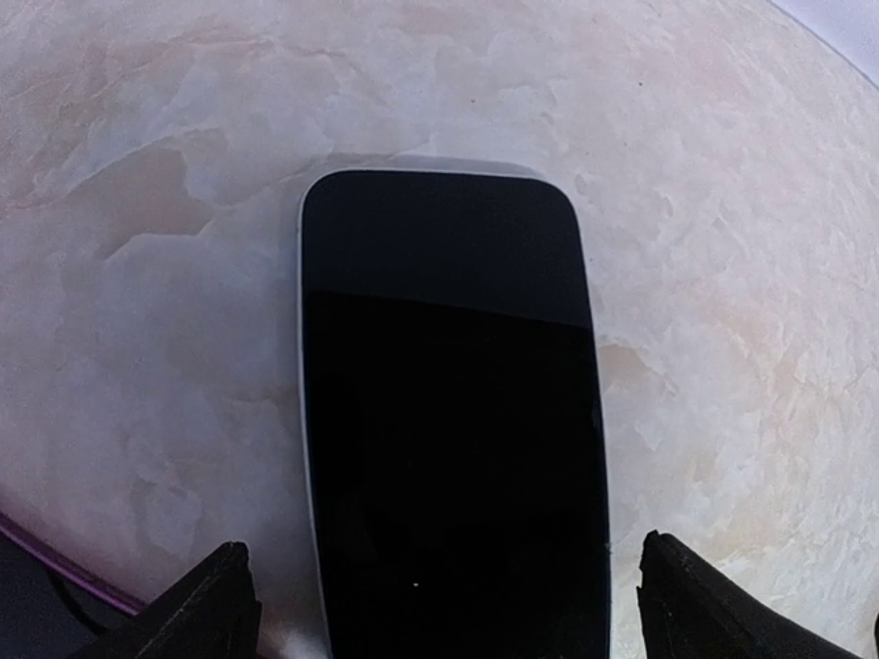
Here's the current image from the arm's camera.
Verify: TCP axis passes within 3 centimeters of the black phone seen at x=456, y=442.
Yes

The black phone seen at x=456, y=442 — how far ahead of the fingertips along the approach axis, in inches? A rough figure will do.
1

